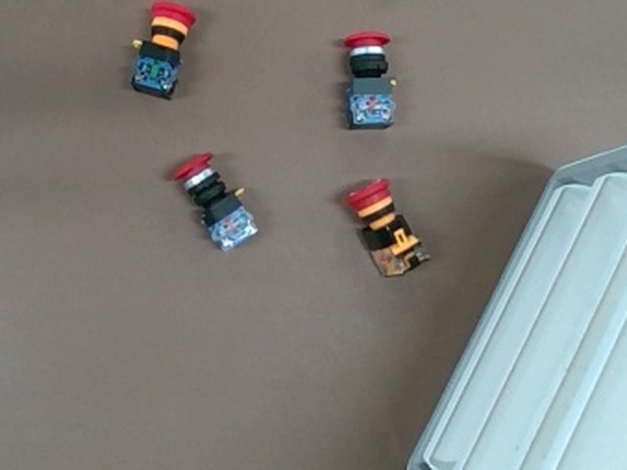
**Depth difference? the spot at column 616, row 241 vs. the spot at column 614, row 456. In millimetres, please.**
117mm.

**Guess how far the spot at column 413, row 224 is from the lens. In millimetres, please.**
620mm.

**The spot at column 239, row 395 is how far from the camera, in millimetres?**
592mm.

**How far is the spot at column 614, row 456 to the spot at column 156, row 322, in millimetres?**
351mm.

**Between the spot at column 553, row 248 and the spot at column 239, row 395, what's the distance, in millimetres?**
272mm.

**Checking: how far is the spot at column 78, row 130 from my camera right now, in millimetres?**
587mm.

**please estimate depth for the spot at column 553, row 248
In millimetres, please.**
573mm.

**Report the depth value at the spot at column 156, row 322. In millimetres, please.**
587mm.

